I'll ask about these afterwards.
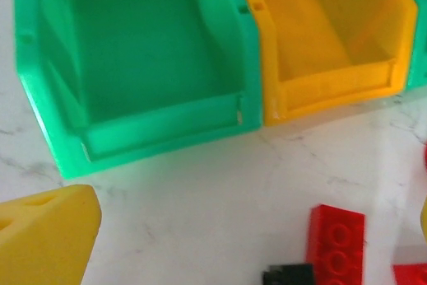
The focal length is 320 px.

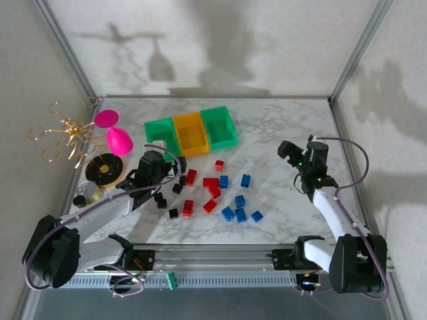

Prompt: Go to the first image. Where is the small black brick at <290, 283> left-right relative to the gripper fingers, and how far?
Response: Roughly 0.016 metres right for the small black brick at <290, 283>.

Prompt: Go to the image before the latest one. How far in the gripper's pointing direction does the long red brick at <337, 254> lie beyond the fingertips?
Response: 0.058 metres in the pointing direction.

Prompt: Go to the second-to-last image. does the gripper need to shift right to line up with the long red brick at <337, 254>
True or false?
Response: true

